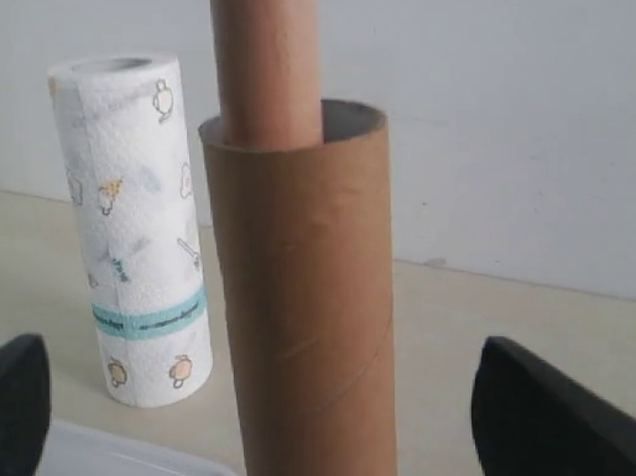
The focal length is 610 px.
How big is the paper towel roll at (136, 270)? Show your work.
Physical size ≈ 24.9 cm
Edge pixels: (112, 58), (152, 407)
Apparent size = √((152 − 112)² + (407 − 58)²) = 351 px
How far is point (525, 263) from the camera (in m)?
0.550
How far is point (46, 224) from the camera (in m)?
0.768
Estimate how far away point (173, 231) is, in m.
0.409
